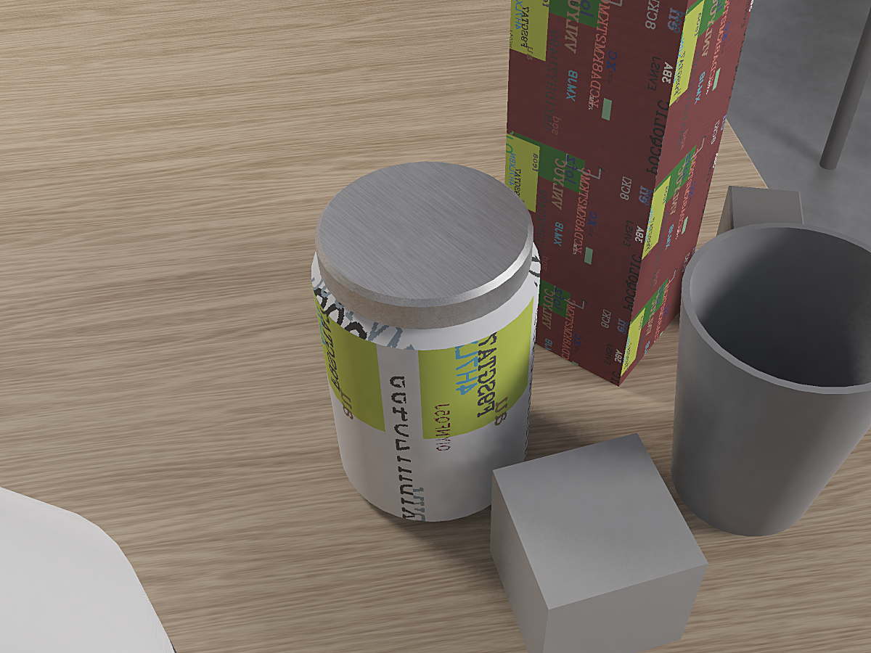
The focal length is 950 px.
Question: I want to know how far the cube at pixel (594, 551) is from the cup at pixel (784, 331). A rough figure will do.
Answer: Approximately 6 inches.

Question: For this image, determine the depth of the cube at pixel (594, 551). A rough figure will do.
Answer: Approximately 14 inches.

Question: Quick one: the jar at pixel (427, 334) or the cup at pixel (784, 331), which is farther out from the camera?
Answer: The cup.

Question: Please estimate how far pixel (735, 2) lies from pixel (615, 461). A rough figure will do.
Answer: Approximately 7 inches.

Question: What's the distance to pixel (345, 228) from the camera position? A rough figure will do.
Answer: Approximately 14 inches.

